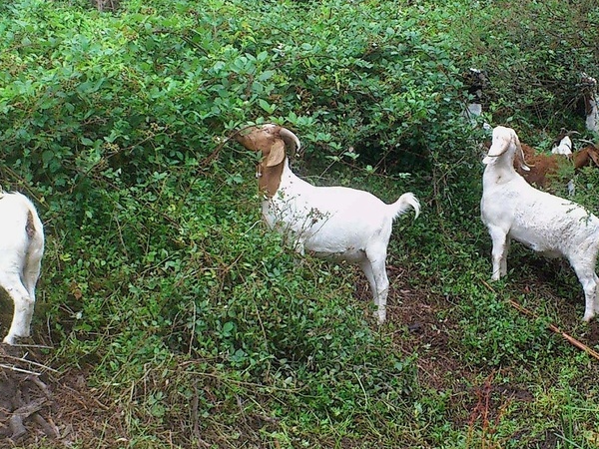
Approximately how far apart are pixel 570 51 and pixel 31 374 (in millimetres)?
4324

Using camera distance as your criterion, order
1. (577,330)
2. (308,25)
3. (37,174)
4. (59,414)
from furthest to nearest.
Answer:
(308,25) > (577,330) > (37,174) > (59,414)

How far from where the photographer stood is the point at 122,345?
5.72 meters

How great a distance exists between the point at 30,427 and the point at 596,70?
5.04m

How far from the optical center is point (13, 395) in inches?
210

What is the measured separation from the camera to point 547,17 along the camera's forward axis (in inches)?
261

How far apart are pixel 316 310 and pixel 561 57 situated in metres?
3.22

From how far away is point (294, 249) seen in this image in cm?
651

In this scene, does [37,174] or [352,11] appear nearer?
[37,174]

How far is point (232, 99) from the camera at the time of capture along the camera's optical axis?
22.9ft

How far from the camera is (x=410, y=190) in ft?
28.0

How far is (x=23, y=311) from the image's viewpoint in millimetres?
5508

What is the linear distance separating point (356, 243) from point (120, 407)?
2080 millimetres

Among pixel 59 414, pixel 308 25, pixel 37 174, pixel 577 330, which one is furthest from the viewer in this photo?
pixel 308 25

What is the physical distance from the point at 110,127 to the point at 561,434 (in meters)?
3.16

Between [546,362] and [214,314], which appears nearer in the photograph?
[214,314]

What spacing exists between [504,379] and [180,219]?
2.28 meters

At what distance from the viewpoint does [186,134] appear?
6802mm

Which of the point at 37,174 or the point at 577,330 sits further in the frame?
the point at 577,330

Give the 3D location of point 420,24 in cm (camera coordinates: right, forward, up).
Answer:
(108, 952, 177)

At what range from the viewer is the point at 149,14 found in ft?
25.5

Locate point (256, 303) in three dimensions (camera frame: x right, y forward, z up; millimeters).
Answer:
(-236, 6007, -441)

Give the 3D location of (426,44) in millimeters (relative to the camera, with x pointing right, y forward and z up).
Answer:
(1058, 8878, 1490)
